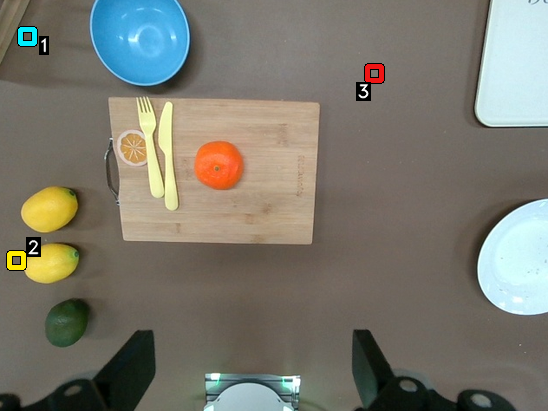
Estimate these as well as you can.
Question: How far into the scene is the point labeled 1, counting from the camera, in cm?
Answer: 50.9 cm.

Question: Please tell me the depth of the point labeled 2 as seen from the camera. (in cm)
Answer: 60.1 cm.

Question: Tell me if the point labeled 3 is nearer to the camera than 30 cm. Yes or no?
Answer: No.

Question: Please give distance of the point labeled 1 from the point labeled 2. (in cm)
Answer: 37.7 cm.

